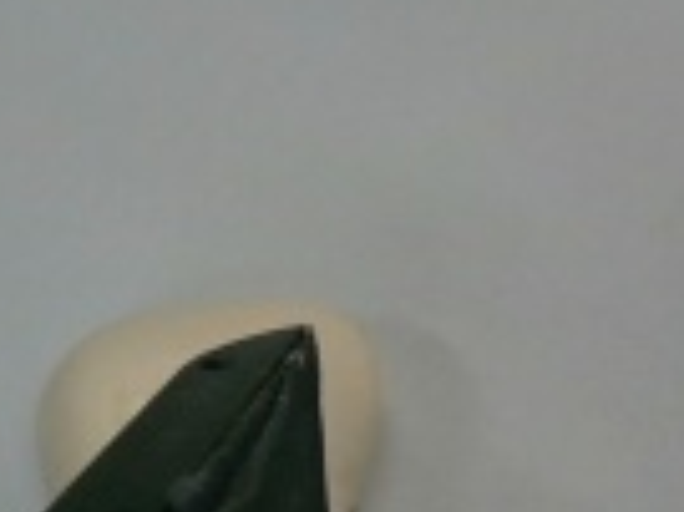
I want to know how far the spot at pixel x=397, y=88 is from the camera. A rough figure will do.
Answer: 219mm.
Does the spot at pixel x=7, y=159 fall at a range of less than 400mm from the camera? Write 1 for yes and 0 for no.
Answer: 1
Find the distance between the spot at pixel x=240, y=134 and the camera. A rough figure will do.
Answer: 221mm.
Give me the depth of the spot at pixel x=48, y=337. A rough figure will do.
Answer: 210mm.
